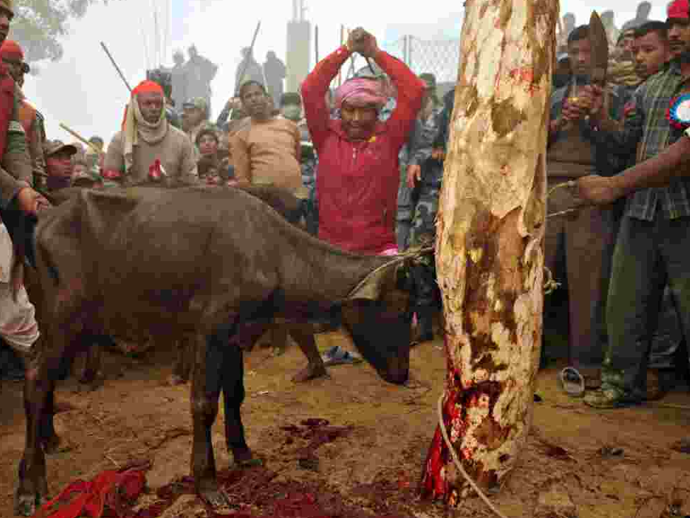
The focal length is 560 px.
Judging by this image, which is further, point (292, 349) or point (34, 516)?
point (292, 349)

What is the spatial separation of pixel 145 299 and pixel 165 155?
144 inches

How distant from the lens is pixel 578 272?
5187mm

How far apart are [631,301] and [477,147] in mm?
2432

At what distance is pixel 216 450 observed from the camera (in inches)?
155

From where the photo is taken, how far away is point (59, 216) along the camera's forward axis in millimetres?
3466

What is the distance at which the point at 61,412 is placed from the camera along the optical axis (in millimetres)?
4720

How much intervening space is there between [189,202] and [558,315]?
4.53 m

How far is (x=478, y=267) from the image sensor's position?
2.84 m

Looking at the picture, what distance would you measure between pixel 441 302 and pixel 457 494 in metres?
1.05

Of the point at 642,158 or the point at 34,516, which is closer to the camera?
the point at 34,516

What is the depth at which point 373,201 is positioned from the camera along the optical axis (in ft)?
15.9

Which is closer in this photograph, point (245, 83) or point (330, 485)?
point (330, 485)

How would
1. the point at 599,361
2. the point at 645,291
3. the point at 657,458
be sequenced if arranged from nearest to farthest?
1. the point at 657,458
2. the point at 645,291
3. the point at 599,361

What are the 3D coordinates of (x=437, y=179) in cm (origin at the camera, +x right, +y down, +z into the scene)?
(110, -95, 663)

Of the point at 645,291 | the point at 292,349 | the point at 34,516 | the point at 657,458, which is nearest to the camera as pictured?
the point at 34,516

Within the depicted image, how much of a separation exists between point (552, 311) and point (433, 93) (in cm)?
645

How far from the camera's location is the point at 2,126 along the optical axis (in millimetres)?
4068

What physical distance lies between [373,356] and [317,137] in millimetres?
2326

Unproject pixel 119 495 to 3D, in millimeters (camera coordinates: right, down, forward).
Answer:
(-1269, 1324, 3135)

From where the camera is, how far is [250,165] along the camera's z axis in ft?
21.5

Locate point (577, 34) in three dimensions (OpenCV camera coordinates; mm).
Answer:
(2288, -2205, 5481)

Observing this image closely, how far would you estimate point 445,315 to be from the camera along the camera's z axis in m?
3.00
